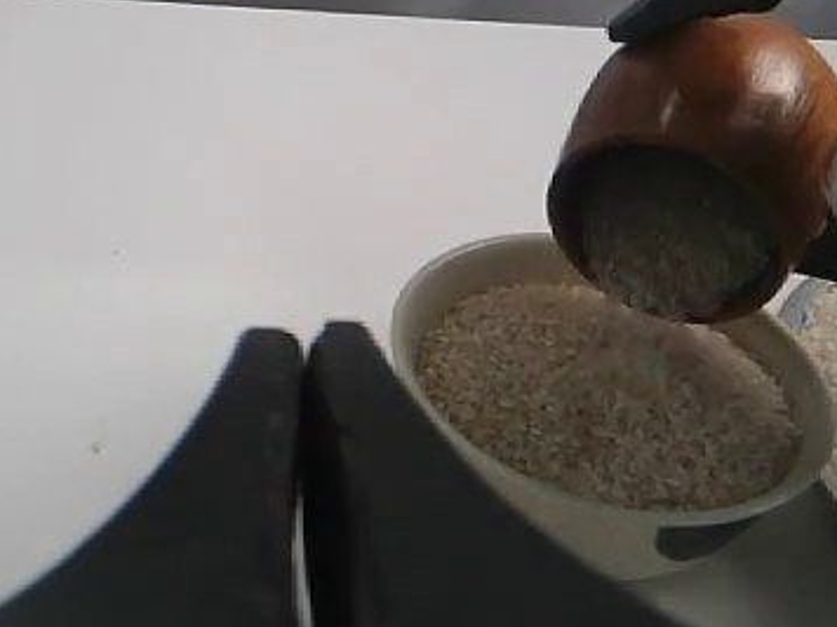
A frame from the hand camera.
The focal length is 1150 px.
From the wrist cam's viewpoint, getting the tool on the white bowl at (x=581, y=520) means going down.
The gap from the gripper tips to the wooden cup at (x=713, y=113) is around 7.7 inches.
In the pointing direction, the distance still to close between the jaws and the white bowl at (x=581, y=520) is 6.2 inches.
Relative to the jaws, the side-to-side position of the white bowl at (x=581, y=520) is 3.0 inches right.
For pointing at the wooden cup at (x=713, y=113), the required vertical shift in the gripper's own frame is down.
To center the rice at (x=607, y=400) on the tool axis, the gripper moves 3.9 inches right and 5.3 inches down.
